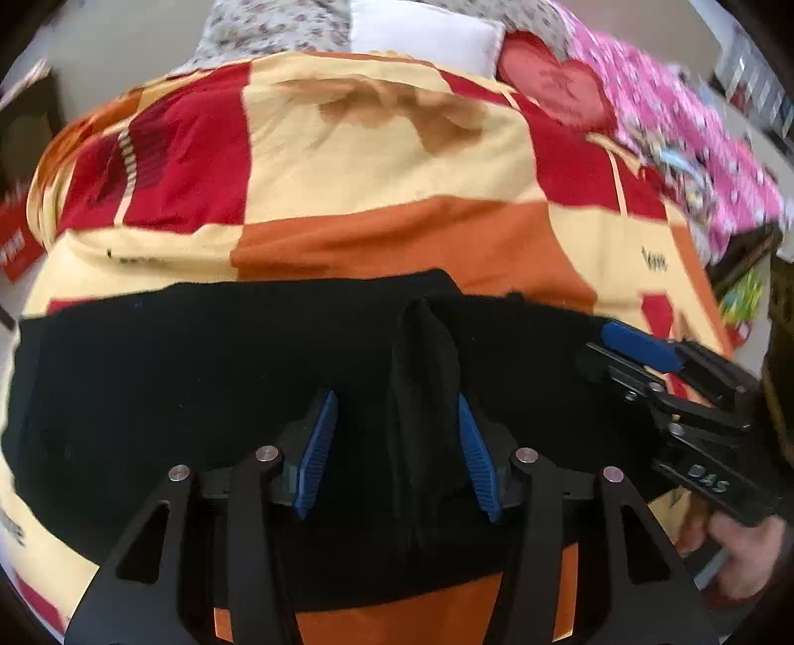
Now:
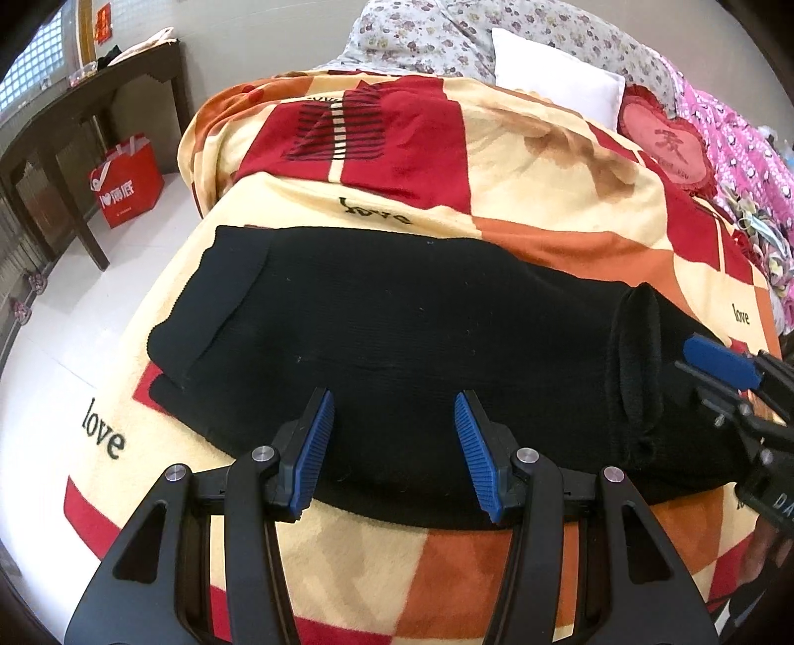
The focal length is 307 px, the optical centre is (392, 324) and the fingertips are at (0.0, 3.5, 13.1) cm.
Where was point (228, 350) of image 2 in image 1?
[30, 453]
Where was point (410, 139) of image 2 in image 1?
[188, 149]
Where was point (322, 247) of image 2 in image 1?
[68, 331]
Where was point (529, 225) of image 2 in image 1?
[319, 215]
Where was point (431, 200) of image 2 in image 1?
[201, 219]
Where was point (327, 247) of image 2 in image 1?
[71, 330]
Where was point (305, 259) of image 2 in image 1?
[58, 348]
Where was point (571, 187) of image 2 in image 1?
[385, 150]
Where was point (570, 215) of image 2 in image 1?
[383, 185]
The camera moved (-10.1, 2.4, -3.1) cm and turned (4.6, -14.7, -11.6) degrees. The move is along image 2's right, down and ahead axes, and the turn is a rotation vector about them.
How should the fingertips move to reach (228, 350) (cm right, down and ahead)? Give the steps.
Same point in image 1: (30, 453)
Lens distortion: too large to triangulate
Depth ≈ 13.1 cm
Right of the camera ≈ -7.8 cm
Down from the camera ≈ 1.2 cm
Offset = (right, down, depth) - fingertips = (-7.8, 1.2, 13.1) - (0.0, 3.5, 13.1) = (-7.8, -2.3, 0.0) cm
Between the fingers? no
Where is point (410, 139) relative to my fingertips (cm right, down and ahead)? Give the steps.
Same point in image 1: (188, 149)
Lens distortion: too large to triangulate
Depth ≈ 25.3 cm
Right of the camera ≈ 1.7 cm
Down from the camera ≈ -17.6 cm
Offset = (right, down, depth) - fingertips = (1.7, -17.6, 25.3) - (0.0, 3.5, 13.1) = (1.7, -21.1, 12.2) cm
Between the fingers? no
